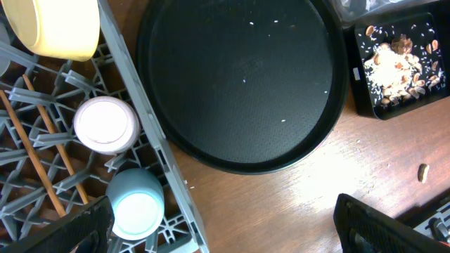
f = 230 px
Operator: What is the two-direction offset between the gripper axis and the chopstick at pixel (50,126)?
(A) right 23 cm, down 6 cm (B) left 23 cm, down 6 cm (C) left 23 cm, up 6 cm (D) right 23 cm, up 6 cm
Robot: B
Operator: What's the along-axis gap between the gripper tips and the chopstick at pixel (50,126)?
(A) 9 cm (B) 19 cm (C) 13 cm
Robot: B
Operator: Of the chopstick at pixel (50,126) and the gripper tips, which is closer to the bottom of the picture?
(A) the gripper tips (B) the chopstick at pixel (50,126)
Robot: A
